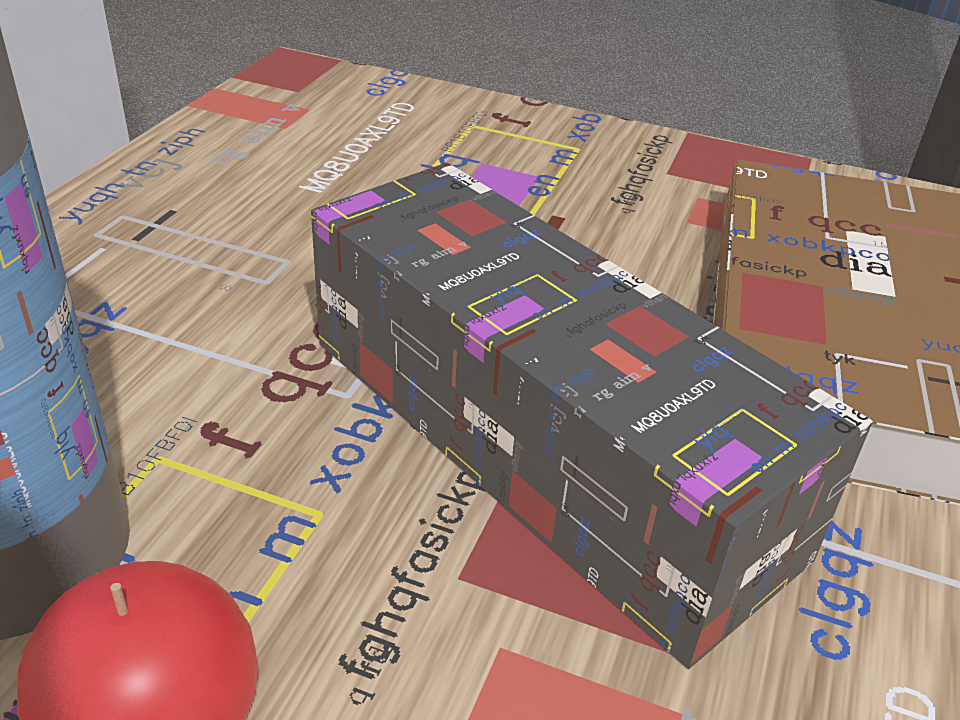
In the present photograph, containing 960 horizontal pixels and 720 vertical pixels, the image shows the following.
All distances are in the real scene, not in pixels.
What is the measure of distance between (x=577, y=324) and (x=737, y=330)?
0.098 meters

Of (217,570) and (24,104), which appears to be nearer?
(217,570)

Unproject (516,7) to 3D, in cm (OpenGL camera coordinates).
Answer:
(12.6, 121.9, -332.1)

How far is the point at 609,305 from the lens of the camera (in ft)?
1.128

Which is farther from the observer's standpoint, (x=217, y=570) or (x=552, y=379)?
(x=217, y=570)

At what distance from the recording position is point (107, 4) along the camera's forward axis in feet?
10.289

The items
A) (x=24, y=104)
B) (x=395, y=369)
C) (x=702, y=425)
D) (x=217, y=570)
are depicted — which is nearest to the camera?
(x=702, y=425)

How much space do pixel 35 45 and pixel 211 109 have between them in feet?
0.615

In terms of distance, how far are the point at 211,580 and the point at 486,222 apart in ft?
0.591

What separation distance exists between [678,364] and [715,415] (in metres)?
0.026

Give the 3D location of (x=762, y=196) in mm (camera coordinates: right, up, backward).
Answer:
(145, 84, -491)

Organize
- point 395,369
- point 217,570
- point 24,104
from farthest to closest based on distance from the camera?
point 24,104 > point 395,369 > point 217,570

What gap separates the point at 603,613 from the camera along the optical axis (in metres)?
0.325

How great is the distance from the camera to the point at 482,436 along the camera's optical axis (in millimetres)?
351

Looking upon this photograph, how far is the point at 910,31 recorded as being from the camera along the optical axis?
3.343 m

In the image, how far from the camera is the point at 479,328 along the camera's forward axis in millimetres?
329

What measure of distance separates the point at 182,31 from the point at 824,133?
6.390ft

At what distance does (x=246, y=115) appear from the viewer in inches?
23.91

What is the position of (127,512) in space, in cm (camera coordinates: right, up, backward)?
(-12.8, -5.5, -34.8)

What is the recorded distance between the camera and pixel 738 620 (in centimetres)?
31.8

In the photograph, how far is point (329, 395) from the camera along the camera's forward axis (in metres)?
0.404

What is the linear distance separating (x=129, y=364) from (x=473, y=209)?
6.39 inches
